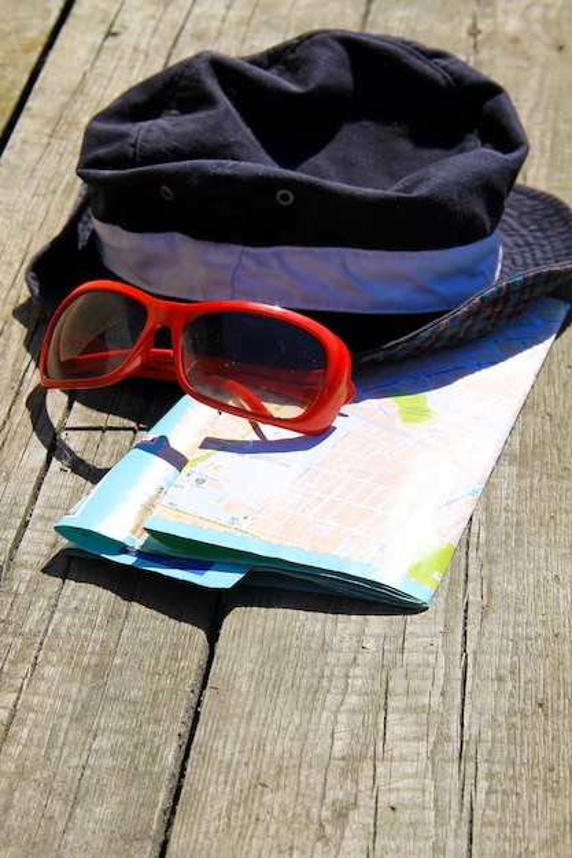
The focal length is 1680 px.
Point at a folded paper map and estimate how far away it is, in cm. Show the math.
Position in the image: (328, 480)
Endpoints: (69, 546), (517, 414)
Span in the image = √((517 - 69)² + (546 - 414)²) = 467 px
Physical span ≈ 19.1 cm
Depth = focal length · physical span / span in the image = 1680 · 19.1 / 467 = 68.7 cm
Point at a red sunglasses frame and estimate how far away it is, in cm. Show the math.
Position in the image: (172, 357)
Endpoints: (51, 324), (353, 384)
Span in the image = √((353 - 51)² + (384 - 324)²) = 308 px
Physical span ≈ 13.2 cm
Depth = focal length · physical span / span in the image = 1680 · 13.2 / 308 = 72.0 cm
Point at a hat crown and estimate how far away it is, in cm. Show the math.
Position in the image: (309, 145)
Endpoints: (82, 154), (523, 141)
Span in the image = √((523 - 82)² + (154 - 141)²) = 441 px
Physical span ≈ 20.6 cm
Depth = focal length · physical span / span in the image = 1680 · 20.6 / 441 = 78.5 cm
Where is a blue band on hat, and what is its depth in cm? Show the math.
Position in the image: (302, 272)
Endpoints: (102, 258), (494, 280)
Span in the image = √((494 - 102)² + (280 - 258)²) = 393 px
Physical span ≈ 17.6 cm
Depth = focal length · physical span / span in the image = 1680 · 17.6 / 393 = 75.2 cm
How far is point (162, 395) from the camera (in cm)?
75.6
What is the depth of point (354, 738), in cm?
61.7
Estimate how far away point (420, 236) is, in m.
0.74
